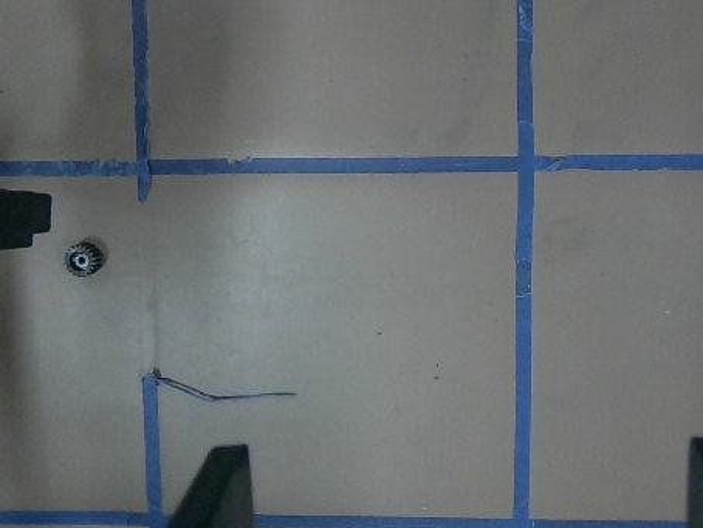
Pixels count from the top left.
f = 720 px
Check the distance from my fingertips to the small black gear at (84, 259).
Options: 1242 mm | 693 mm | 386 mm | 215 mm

386 mm

